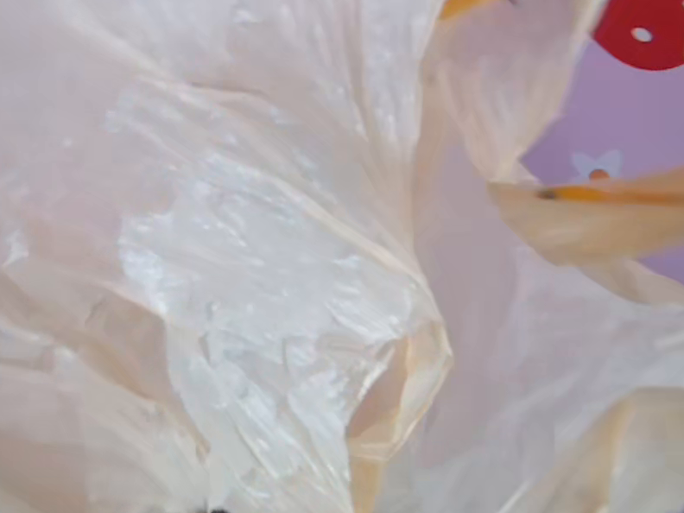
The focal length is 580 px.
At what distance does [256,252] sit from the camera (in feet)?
0.377

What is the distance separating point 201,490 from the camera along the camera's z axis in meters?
0.095

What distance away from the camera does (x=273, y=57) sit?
123 mm

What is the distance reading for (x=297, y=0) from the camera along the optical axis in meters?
0.123

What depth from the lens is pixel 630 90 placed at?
2.034 ft

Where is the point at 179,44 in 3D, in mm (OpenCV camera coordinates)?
(-31, -38, 105)

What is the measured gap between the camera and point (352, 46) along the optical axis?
0.137 metres

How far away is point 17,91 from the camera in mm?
81

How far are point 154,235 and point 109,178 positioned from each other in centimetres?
1.2

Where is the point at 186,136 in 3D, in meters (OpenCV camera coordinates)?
(-0.029, -0.020, 0.102)

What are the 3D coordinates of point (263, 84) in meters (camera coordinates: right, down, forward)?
(-0.017, -0.035, 0.123)

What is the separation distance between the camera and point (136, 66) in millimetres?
96

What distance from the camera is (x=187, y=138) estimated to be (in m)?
0.102
